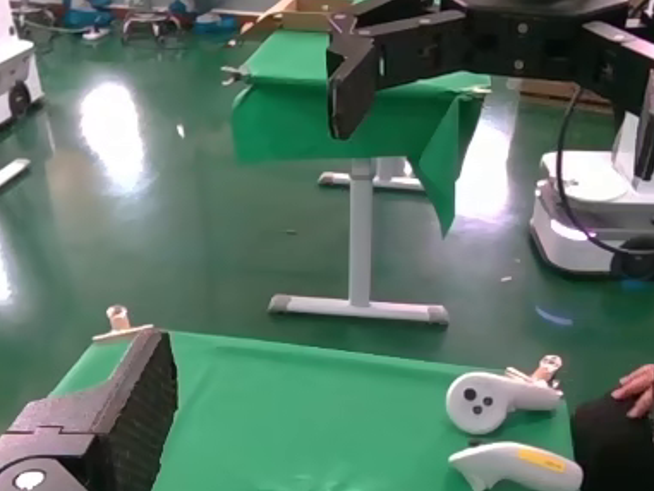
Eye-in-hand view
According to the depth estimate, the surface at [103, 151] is 3.83 m from the camera.
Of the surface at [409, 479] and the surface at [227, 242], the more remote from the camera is the surface at [227, 242].
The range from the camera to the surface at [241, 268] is 2.84 m.
